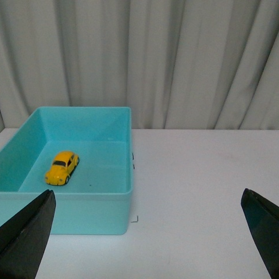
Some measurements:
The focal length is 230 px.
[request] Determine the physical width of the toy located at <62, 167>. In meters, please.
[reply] It measures about 0.044 meters.
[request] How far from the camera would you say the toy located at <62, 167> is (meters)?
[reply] That's 0.474 meters.
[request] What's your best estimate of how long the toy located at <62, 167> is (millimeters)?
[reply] Looks like 78 millimeters.
